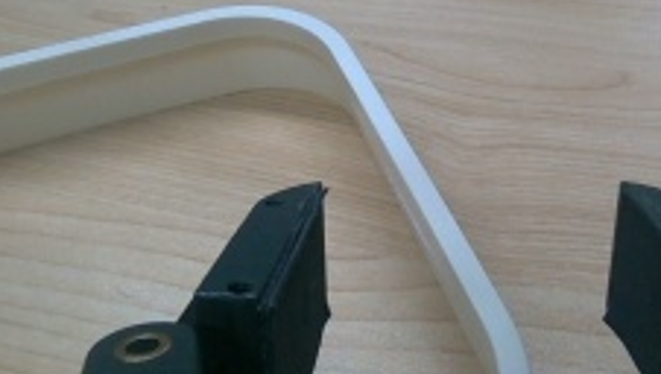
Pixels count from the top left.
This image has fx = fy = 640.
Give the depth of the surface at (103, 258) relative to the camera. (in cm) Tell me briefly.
The estimated depth of the surface at (103, 258) from the camera is 18.9 centimetres.
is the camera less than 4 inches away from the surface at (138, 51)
No
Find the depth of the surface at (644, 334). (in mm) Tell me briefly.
From the lens, the surface at (644, 334) is about 85 millimetres away.
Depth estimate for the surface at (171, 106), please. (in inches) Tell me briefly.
The z-distance from the camera to the surface at (171, 106) is 9.1 inches.
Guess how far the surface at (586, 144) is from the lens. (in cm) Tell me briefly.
The surface at (586, 144) appears at a camera distance of 19.5 centimetres.
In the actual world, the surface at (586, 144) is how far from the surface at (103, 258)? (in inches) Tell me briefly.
The distance separating the surface at (586, 144) and the surface at (103, 258) is roughly 5.9 inches.
